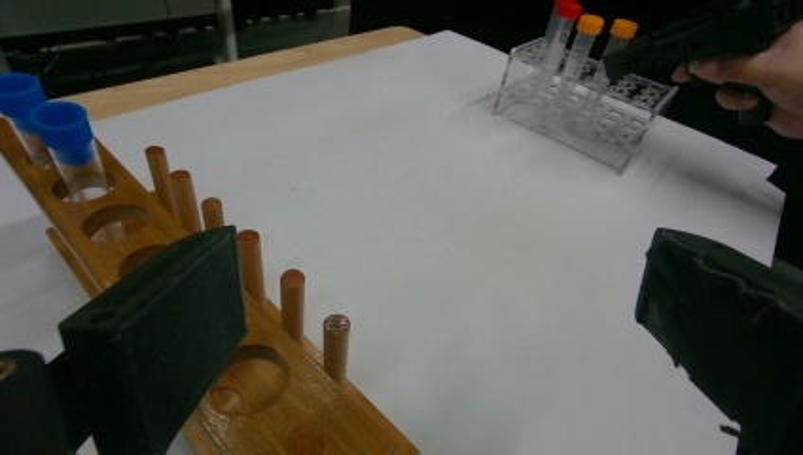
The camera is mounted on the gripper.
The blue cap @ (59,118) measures 16 millimeters across.
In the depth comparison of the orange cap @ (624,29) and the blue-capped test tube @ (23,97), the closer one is the blue-capped test tube.
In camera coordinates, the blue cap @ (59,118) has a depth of 150 millimeters.
